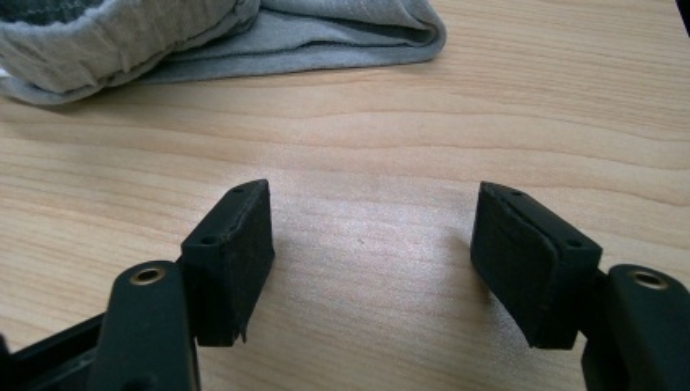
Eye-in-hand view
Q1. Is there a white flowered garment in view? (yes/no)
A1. no

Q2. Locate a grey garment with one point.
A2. (228, 38)

